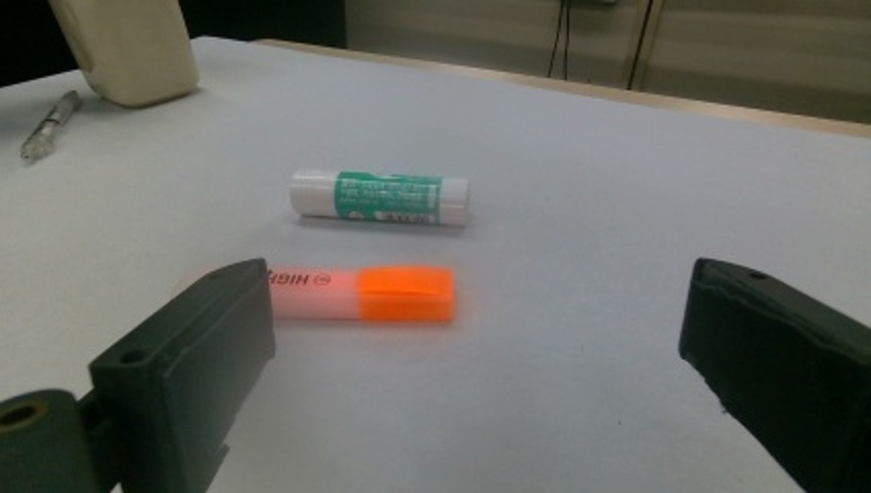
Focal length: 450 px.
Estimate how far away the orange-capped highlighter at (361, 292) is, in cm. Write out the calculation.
Physical span ≈ 2.1 cm
Endpoints: (361, 270), (361, 319)
Span in pixels = 319 - 270 = 49 px
Depth = focal length * physical span / span in pixels = 450 * 2.1 / 49 = 19.3 cm
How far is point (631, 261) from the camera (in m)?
0.219
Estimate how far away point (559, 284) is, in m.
0.207
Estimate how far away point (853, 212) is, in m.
0.249
